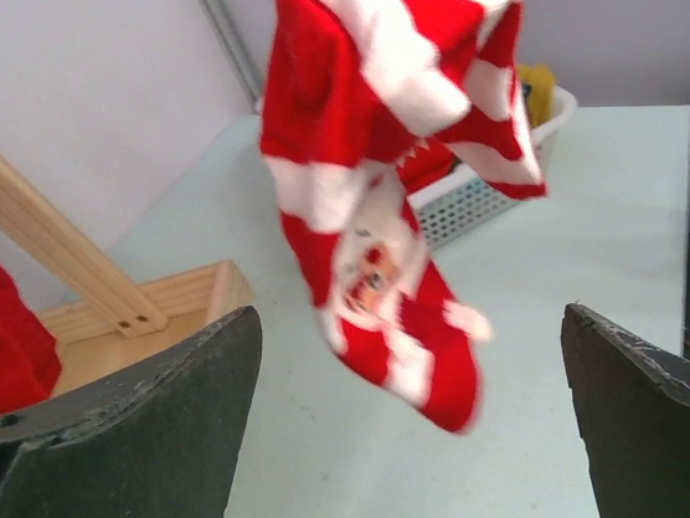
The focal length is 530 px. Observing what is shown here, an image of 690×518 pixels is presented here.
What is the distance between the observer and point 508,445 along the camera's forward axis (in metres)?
0.389

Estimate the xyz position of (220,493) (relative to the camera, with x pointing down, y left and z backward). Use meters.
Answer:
(0.052, 0.027, -0.122)

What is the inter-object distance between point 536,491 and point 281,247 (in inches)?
15.61

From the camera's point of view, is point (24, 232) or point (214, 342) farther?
point (24, 232)

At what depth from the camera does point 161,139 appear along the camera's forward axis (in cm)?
82.5

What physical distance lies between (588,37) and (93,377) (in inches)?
27.66

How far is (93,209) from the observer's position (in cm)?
75.0

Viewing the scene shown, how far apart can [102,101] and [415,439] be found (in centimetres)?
60.1

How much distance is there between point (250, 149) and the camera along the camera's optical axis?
2.778 feet

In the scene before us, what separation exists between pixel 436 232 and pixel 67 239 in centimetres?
34.0

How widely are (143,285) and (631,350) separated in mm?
562

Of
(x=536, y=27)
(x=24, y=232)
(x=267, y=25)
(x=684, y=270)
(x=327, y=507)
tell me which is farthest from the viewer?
(x=267, y=25)

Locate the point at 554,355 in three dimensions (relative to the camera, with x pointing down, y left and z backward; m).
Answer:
(0.081, -0.174, -0.425)

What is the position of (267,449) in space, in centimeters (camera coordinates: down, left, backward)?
(16.0, 6.3, -46.3)

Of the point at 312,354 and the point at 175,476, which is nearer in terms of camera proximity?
the point at 175,476

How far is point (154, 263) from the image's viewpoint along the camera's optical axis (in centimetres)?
71.2

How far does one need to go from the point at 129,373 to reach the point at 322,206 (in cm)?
5.1

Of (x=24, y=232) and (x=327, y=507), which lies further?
(x=24, y=232)

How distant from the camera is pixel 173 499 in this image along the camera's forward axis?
100 mm

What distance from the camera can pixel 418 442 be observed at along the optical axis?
0.417 meters

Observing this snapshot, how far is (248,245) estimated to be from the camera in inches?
26.56

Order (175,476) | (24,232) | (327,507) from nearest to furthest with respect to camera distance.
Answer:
1. (175,476)
2. (327,507)
3. (24,232)

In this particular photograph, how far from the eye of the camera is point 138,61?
0.779 m
